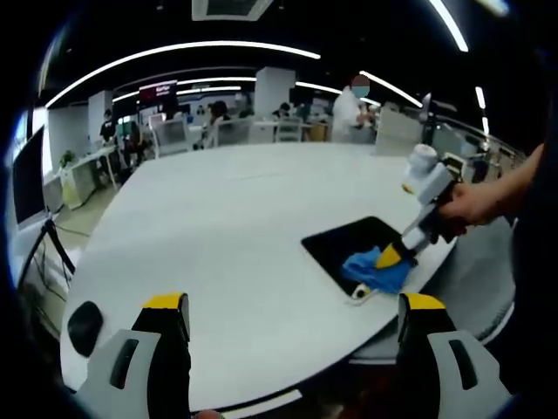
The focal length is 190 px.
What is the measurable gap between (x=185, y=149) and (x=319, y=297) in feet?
7.14

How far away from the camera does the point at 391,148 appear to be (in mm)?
1254

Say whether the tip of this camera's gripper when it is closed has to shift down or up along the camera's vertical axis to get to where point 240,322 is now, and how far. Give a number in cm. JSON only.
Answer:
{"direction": "down", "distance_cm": 9.4}

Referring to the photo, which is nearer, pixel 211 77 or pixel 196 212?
pixel 196 212

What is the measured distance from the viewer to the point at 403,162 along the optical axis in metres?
1.16

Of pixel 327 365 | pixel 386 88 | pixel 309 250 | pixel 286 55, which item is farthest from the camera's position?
pixel 386 88

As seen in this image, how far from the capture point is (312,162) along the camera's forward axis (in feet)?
2.81

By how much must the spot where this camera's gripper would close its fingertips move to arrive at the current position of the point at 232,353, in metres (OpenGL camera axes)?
(-0.064, -0.118, -0.043)

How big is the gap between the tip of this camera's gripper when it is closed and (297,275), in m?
0.17

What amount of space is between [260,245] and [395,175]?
0.81 metres

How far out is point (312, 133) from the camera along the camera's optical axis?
4009 millimetres

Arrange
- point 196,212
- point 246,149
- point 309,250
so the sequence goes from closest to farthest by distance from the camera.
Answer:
point 309,250
point 196,212
point 246,149

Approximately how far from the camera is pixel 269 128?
295.9 cm

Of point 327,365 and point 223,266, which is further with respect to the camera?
point 223,266

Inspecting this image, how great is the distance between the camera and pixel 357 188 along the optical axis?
616mm

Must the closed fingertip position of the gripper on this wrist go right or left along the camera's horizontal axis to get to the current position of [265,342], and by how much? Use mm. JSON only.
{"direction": "left", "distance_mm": 25}

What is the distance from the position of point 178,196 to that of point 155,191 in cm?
13.3

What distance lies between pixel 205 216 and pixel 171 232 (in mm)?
93

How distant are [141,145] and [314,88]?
4644 millimetres

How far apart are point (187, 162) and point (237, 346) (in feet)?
2.91

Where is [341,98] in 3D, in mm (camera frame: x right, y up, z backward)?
(554, 1182, -1603)

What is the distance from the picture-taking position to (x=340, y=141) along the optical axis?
175.9cm

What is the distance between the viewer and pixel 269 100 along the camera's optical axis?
437.3cm

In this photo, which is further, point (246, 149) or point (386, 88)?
point (386, 88)

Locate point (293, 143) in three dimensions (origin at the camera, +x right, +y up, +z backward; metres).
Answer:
(0.040, 0.501, -1.291)

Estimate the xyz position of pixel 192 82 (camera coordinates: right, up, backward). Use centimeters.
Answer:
(-259.3, 351.3, -360.0)

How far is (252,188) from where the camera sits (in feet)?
1.84
